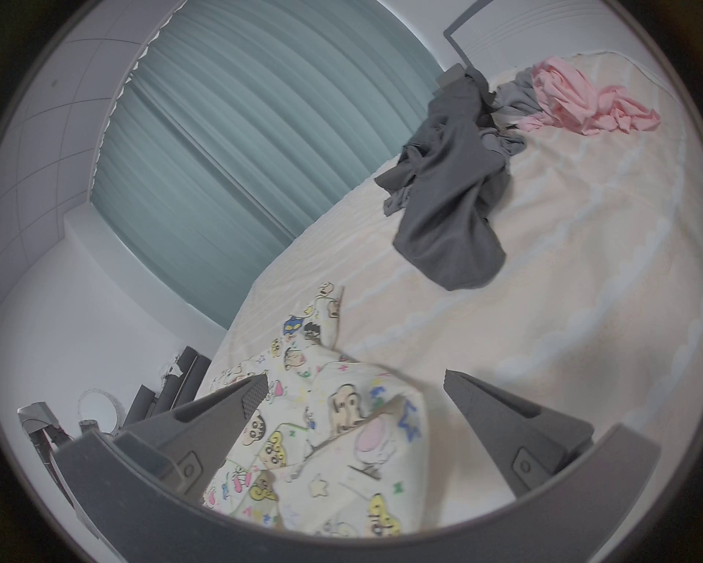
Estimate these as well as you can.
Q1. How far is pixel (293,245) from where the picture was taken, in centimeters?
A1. Pixel (293,245) is at a depth of 109.2 cm.

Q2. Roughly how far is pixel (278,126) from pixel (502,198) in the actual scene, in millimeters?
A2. Pixel (278,126) and pixel (502,198) sit about 1426 mm from each other.

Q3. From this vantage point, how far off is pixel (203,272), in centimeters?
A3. The camera is separated from pixel (203,272) by 167.9 cm.

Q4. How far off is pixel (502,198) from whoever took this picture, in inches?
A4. Relative to the camera, pixel (502,198) sits at a depth of 7.3 in.

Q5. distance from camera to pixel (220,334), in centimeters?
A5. From the viewpoint of this photo, pixel (220,334) is 209.4 cm away.

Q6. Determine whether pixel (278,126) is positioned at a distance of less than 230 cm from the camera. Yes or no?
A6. yes

